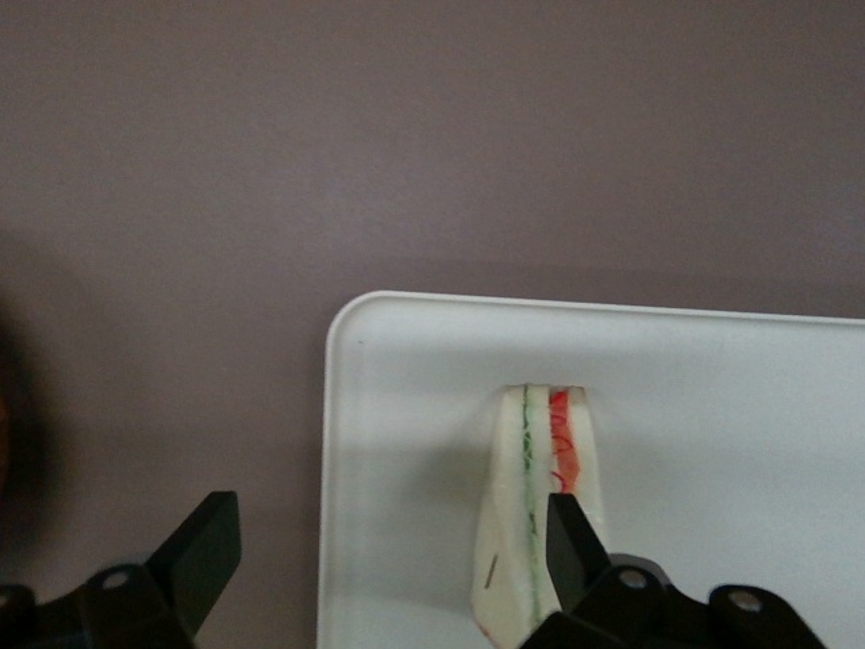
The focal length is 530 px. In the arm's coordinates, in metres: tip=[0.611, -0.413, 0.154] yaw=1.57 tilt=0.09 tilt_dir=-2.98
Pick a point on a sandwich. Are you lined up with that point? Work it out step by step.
Sandwich: pixel (525, 519)
Going straight down, the gripper lands at: (418, 399)
Error right in the image ≈ 0.056 m
Error up in the image ≈ -0.053 m
Image right, in the arm's axes = (cos(yaw), sin(yaw)) = (cos(1.57), sin(1.57)) = (0.001, 1.000)
Image up, in the arm's axes = (-sin(yaw), cos(yaw)) = (-1.000, 0.001)
Move = error right * image right + error up * image up = 0.056 * (0.001, 1.000) + (-0.053) * (-1.000, 0.001) = (0.053, 0.056) m
New position = tip + move = (0.611, -0.413) + (0.053, 0.056) = (0.664, -0.357) m
Distance to move = sqrt(0.053^2 + 0.056^2) = 0.077 m
Lined up (within 0.02 m)? 0.077 >= 0.02, so no
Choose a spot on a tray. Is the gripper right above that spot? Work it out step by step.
Tray: pixel (715, 392)
Going straight down, the gripper lands at: (418, 399)
Error right in the image ≈ 0.177 m
Error up in the image ≈ 0.002 m
Image right, in the arm's axes = (cos(yaw), sin(yaw)) = (cos(1.57), sin(1.57)) = (0.001, 1.000)
Image up, in the arm's axes = (-sin(yaw), cos(yaw)) = (-1.000, 0.001)
Move = error right * image right + error up * image up = 0.177 * (0.001, 1.000) + 0.002 * (-1.000, 0.001) = (-0.002, 0.177) m
New position = tip + move = (0.611, -0.413) + (-0.002, 0.177) = (0.609, -0.236) m
Distance to move = sqrt((-0.002)^2 + 0.177^2) = 0.177 m
Lined up (within 0.02 m)? 0.177 >= 0.02, so no
